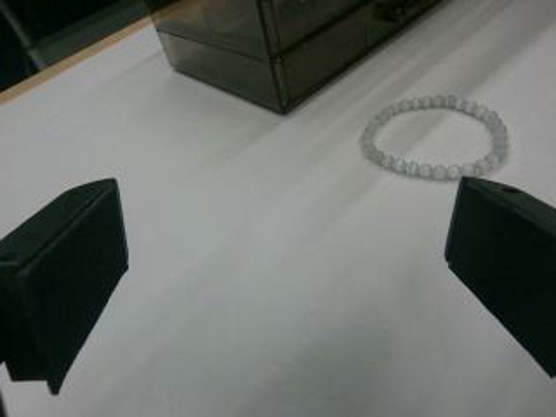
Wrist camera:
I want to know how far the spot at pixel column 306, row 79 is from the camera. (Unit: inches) Somewhere near 9.0 in.
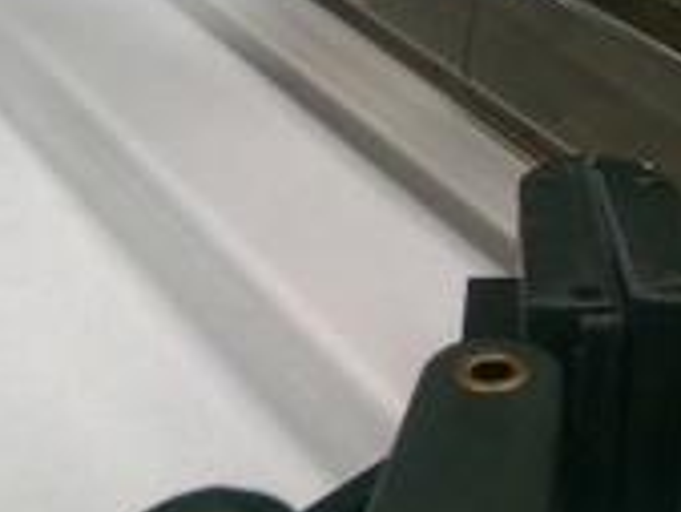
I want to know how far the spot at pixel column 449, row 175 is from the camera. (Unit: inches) Somewhere near 10.1 in.
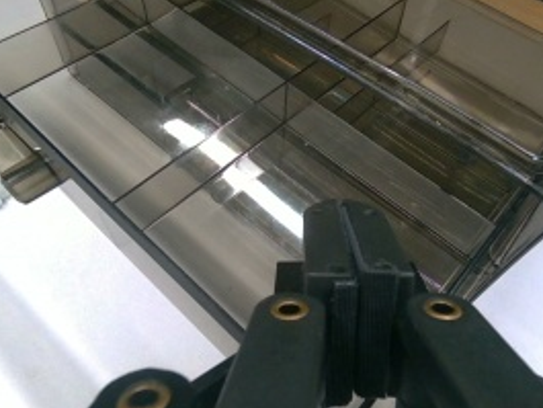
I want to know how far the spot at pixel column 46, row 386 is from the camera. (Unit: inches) Somewhere near 6.5 in.
